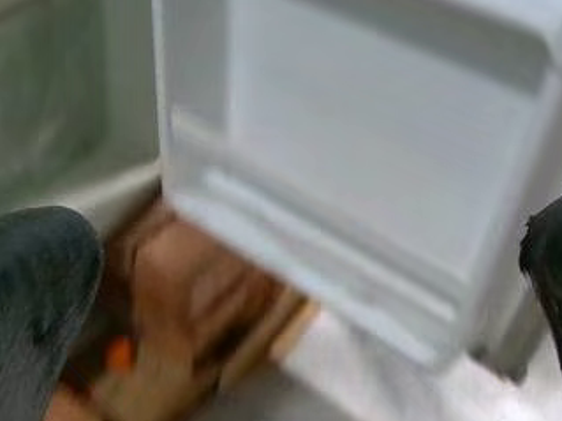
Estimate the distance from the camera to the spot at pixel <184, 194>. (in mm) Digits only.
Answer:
766
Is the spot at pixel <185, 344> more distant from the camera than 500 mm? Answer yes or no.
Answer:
Yes
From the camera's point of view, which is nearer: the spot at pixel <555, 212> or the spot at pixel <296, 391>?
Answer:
spot at pixel <555, 212>
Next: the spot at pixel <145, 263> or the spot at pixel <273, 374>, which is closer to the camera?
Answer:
spot at pixel <145, 263>
